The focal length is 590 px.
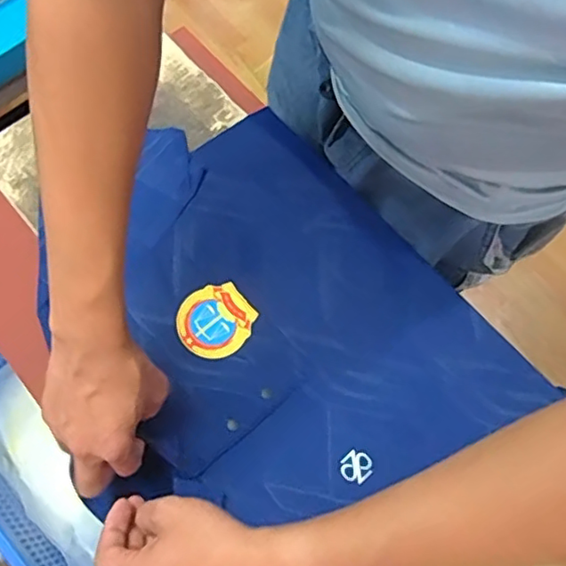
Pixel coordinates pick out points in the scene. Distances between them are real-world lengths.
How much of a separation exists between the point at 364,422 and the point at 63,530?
86.5 cm

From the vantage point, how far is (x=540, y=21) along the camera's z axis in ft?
0.91

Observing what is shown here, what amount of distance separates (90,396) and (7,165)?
34.1 cm

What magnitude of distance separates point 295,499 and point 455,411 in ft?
0.59

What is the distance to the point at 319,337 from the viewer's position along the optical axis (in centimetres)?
60.3

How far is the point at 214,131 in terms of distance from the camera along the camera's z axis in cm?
66.8

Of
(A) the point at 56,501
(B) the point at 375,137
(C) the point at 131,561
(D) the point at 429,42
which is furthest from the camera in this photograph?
(A) the point at 56,501

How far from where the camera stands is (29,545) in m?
1.01

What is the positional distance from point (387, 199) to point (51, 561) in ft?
2.83

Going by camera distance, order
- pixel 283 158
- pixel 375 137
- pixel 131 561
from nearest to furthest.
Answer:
pixel 131 561 → pixel 375 137 → pixel 283 158

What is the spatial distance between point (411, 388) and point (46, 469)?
0.92m

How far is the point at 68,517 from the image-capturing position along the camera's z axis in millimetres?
1188

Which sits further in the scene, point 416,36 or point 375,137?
point 375,137

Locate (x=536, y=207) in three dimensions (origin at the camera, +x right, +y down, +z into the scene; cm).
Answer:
(21.2, -6.4, 51.7)

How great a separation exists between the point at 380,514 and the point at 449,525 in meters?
0.04

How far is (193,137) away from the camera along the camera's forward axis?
66.4 centimetres

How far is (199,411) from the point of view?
0.57 meters

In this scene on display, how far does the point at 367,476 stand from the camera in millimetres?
571

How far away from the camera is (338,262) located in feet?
2.07

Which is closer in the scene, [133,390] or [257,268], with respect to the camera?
[133,390]

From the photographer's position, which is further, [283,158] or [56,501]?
[56,501]

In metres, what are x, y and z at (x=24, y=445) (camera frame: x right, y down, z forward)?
(-0.548, 0.344, 1.209)

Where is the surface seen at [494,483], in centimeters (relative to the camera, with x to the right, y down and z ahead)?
(11.4, 10.9, 33.7)
